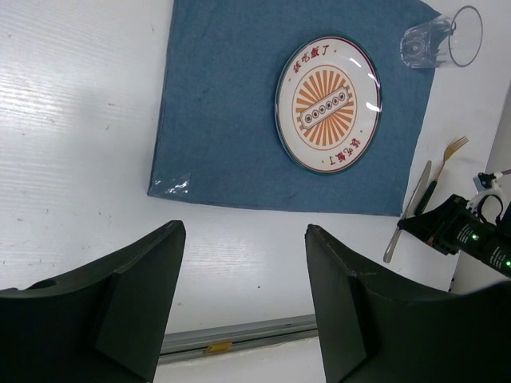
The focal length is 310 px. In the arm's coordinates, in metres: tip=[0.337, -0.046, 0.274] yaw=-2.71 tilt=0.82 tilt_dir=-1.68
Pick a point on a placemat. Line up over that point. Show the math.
Placemat: at (220, 155)
Where the gripper would land: (145, 167)
Gap right in the picture ≈ 0.093 m
Gap up in the picture ≈ 0.013 m
Picture right, in the arm's axes = (cos(yaw), sin(yaw)) = (cos(-2.71), sin(-2.71)) = (-0.908, -0.418)
Picture up, in the arm's axes = (-sin(yaw), cos(yaw)) = (0.418, -0.908)
Move = gap right · picture right + gap up · picture up = 0.093 · (-0.908, -0.418) + 0.013 · (0.418, -0.908) = (-0.079, -0.051) m
Goal = tip + move = (0.337, -0.046) + (-0.079, -0.051) = (0.258, -0.097) m
Distance to move = √((-0.079)² + (-0.051)²) = 0.094 m
Lined up to begin with (within 0.02 m)? 0.094 ≥ 0.02, so no
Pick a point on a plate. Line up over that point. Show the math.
Plate: at (329, 89)
Where the gripper would land: (145, 167)
Gap right in the picture ≈ 0.267 m
Gap up in the picture ≈ 0.105 m
Picture right, in the arm's axes = (cos(yaw), sin(yaw)) = (cos(-2.71), sin(-2.71)) = (-0.908, -0.418)
Picture up, in the arm's axes = (-sin(yaw), cos(yaw)) = (0.418, -0.908)
Move = gap right · picture right + gap up · picture up = 0.267 · (-0.908, -0.418) + 0.105 · (0.418, -0.908) = (-0.199, -0.207) m
Goal = tip + move = (0.337, -0.046) + (-0.199, -0.207) = (0.138, -0.253) m
Distance to move = √((-0.199)² + (-0.207)²) = 0.287 m
Lined up to begin with (within 0.02 m)? 0.287 ≥ 0.02, so no
